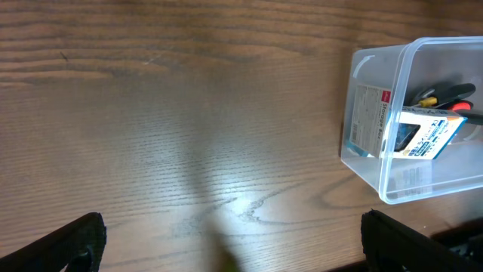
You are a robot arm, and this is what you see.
<question>What's the distance from the claw tips to the container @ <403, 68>? [centimeters] No need to be exact.</question>
<answer>About 24 cm from the container.</answer>
<question>What's the distance from the claw tips to the paper label @ <373, 97>? [centimeters] No need to be exact.</question>
<answer>About 26 cm from the paper label @ <373, 97>.</answer>
